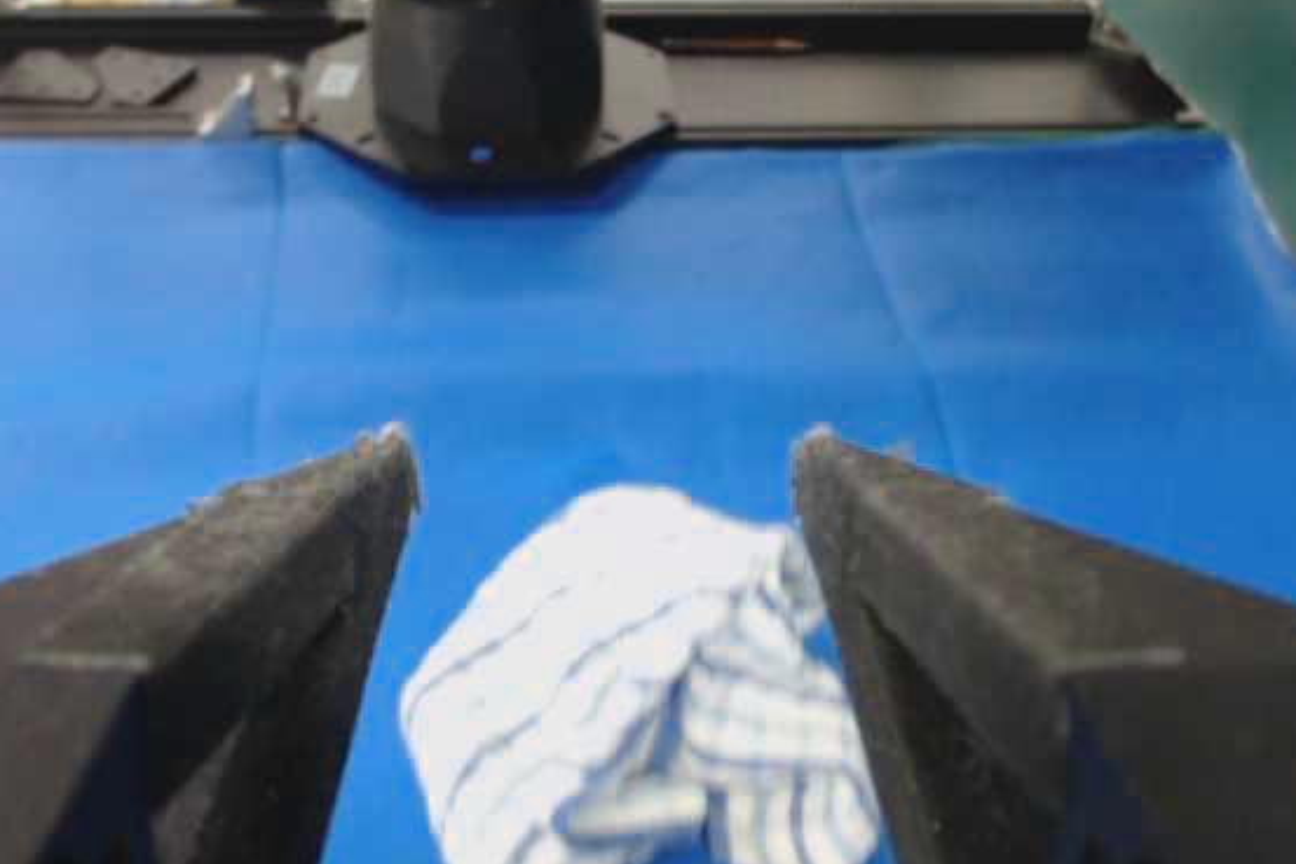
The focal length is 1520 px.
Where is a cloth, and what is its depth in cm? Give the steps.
Position in the image: (624, 698)
Opposite edges: (418, 770), (815, 660)
Span in pixels = √((815 - 418)² + (770 - 660)²) = 412 px
True span ≈ 12.2 cm
Distance = focal length × true span / span in pixels = 1520 × 12.2 / 412 = 45.0 cm
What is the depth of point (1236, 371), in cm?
69.6
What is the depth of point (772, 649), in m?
0.445
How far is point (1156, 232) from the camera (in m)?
0.795
